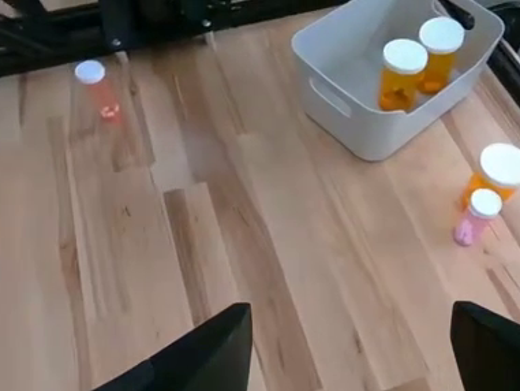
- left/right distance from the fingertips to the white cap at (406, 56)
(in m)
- 0.079 m right
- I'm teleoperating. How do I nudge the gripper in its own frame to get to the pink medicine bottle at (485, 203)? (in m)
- 0.133 m right / 0.043 m down / 0.267 m forward
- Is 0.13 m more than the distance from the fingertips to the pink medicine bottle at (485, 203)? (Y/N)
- N
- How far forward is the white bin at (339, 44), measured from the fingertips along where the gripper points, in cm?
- 43.3 cm
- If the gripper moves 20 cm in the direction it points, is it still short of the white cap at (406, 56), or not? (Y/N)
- Y
